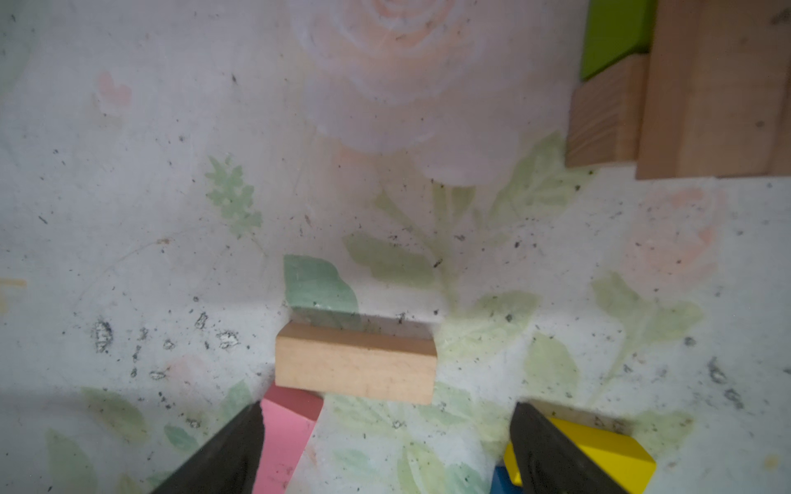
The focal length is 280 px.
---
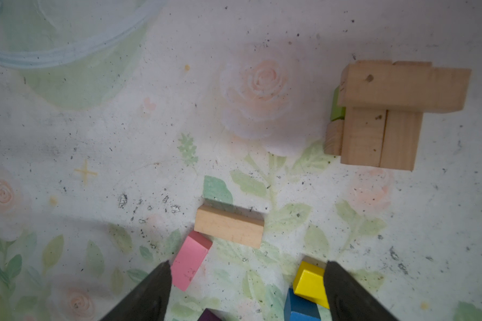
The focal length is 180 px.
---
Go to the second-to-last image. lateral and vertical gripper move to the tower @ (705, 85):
right by 0.086 m, up by 0.093 m
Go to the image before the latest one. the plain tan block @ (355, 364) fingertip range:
0.037 m
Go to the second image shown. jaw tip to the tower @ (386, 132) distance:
0.141 m
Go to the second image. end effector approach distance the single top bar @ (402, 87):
0.070 m
